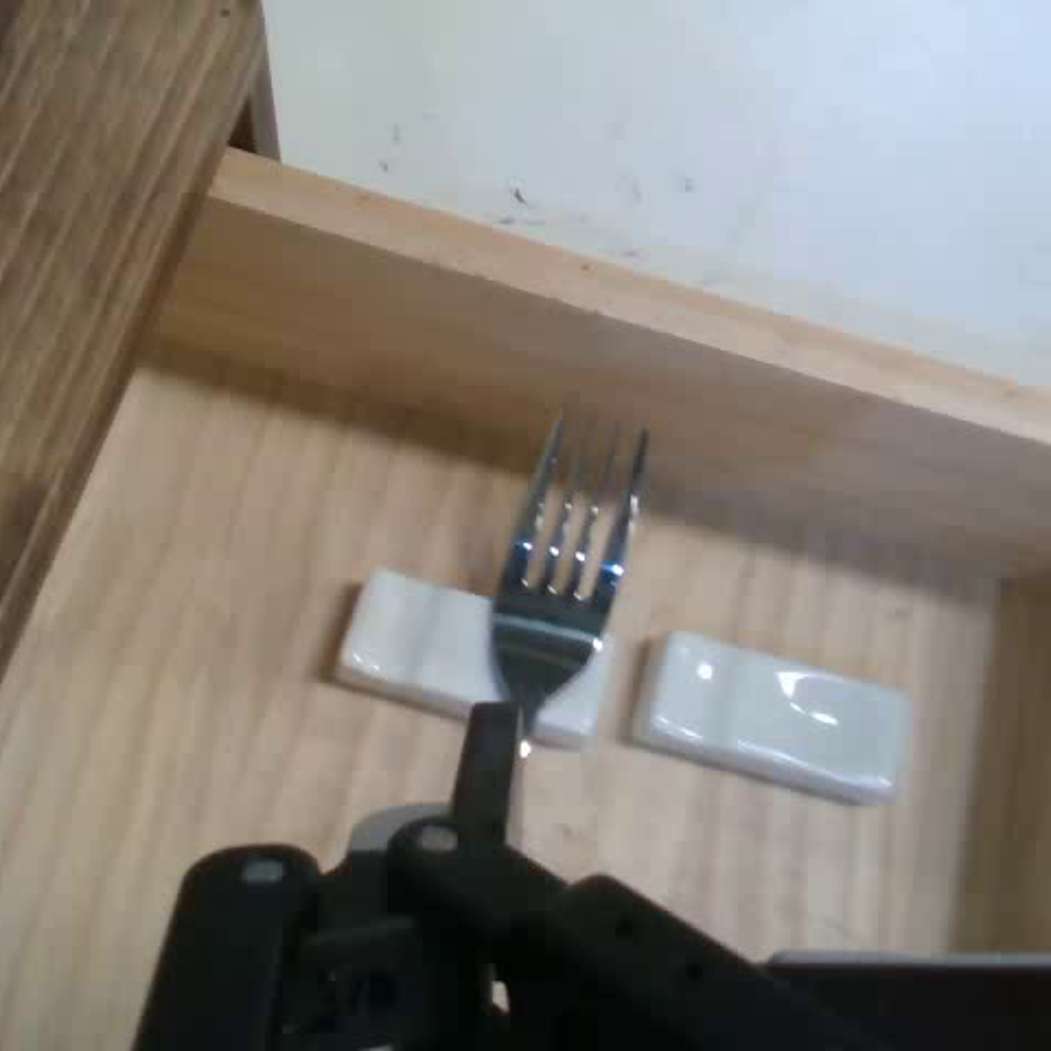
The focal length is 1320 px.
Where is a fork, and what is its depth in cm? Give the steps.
Location: (546, 618)
Edge pixels: (504, 567), (613, 600)
Apparent size = sqrt((613 - 504)^2 + (600 - 567)^2) = 114 px
True size ≈ 3.3 cm
Distance = focal length * true size / apparent size = 1320 * 3.3 / 114 = 38.2 cm
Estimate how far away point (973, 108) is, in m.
0.502
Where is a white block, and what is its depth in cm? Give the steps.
Location: (754, 712)
Edge pixels: (645, 683), (900, 753)
Apparent size = sqrt((900 - 645)^2 + (753 - 683)^2) = 264 px
True size ≈ 7.7 cm
Distance = focal length * true size / apparent size = 1320 * 7.7 / 264 = 38.5 cm
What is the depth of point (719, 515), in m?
0.422
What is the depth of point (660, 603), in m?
0.409
